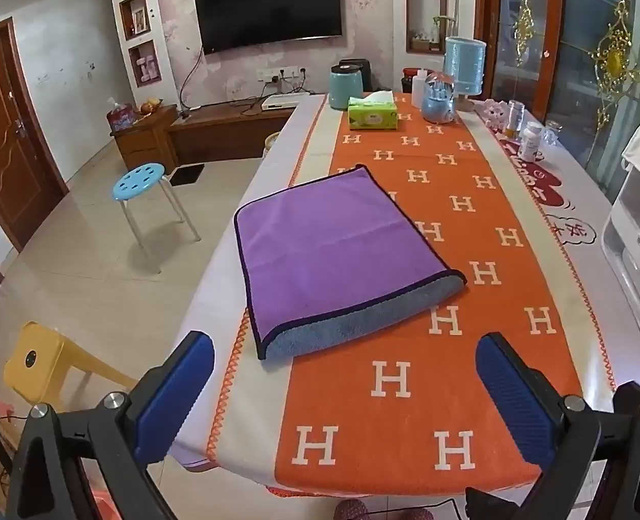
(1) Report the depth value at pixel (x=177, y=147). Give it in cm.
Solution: 229.4
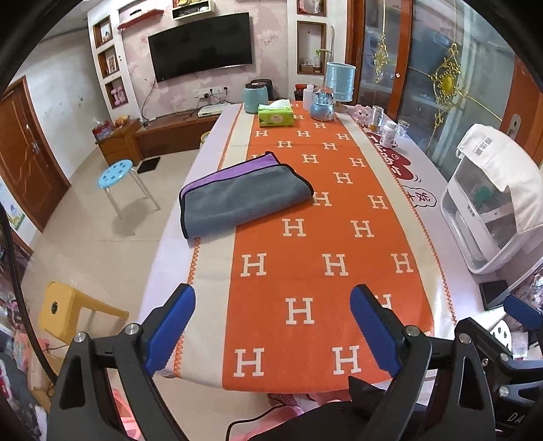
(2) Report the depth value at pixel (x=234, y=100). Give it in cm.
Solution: 202.8
